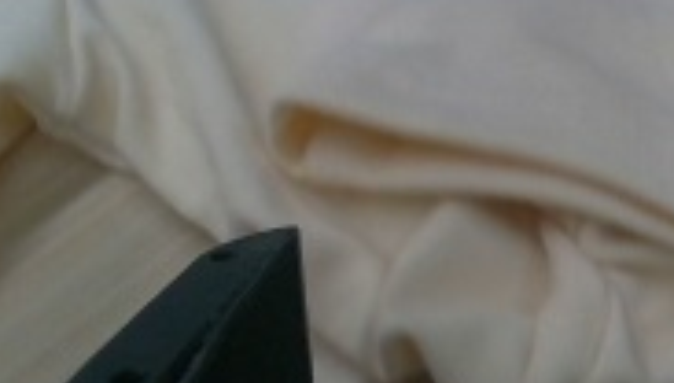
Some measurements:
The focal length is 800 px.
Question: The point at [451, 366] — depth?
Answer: 4.1 inches

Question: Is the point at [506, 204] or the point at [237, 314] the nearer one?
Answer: The point at [237, 314]

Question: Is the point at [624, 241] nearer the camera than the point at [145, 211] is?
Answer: Yep

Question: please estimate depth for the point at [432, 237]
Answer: 4.5 inches

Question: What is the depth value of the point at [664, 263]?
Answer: 4.2 inches

